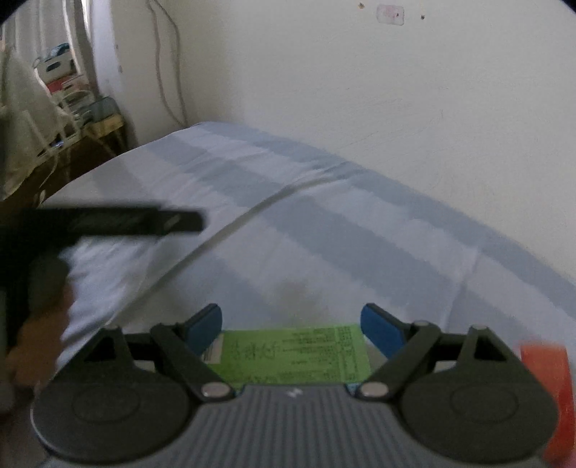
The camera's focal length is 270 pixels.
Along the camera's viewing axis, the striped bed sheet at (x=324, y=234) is twenty-four centimetres out.
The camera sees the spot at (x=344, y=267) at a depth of twenty-one centimetres.
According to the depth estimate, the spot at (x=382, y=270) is twenty-one centimetres from the camera.
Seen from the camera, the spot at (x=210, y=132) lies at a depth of forty-six centimetres.
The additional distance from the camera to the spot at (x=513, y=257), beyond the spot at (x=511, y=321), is six centimetres.
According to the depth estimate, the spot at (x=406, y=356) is seven centimetres from the camera.
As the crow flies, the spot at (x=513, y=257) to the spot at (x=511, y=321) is ten centimetres.
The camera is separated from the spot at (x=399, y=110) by twenty-six centimetres.
